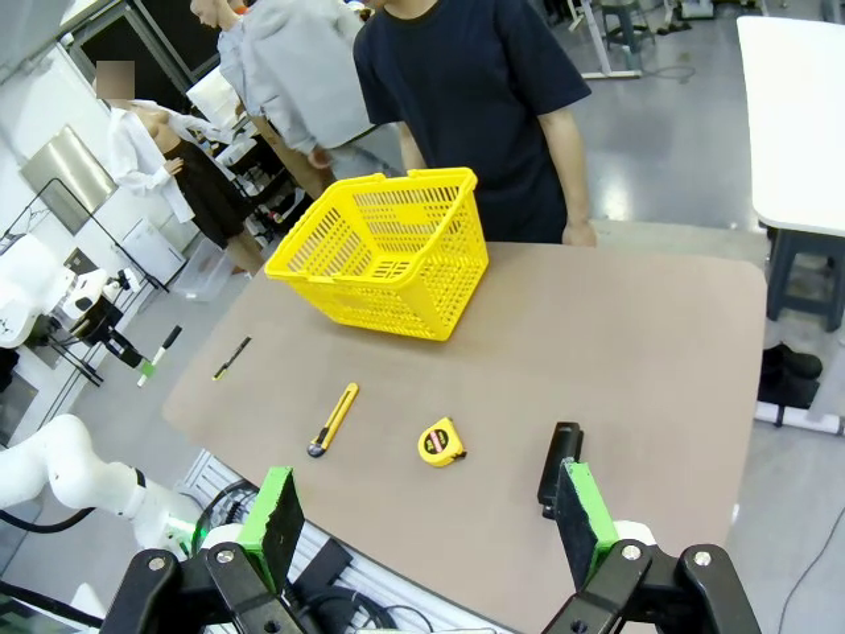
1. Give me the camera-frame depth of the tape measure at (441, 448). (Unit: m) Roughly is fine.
Maybe 0.65 m.
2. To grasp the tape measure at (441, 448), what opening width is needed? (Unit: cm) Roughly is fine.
Around 6 cm, I'd say.
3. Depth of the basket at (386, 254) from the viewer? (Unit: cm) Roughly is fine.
Looks like 100 cm.
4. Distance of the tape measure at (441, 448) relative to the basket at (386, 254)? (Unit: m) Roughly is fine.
~0.49 m
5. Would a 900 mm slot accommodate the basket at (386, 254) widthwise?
yes
